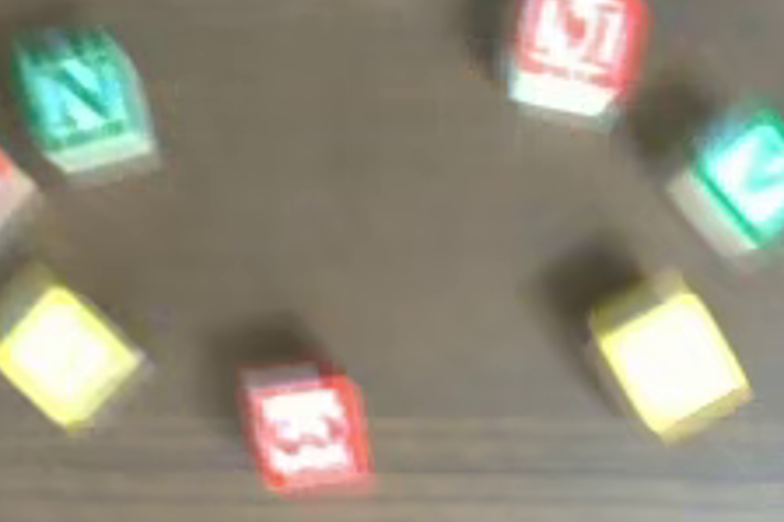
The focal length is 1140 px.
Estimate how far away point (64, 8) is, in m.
0.373
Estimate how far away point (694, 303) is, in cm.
33.0
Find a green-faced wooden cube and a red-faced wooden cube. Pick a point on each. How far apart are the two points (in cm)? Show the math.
Green-faced wooden cube: pixel (85, 106), depth ~ 34.2 cm
Red-faced wooden cube: pixel (302, 415), depth ~ 33.8 cm
Offset in the image plane ~ 11.3 cm
Depth offset = 34.2 - 33.8 = 0.4 cm
Total distance = sqrt(offset in the image plane**2 + depth offset**2) = sqrt(11.3**2 + 0.4**2) = 11.3 cm
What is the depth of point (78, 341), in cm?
34.3
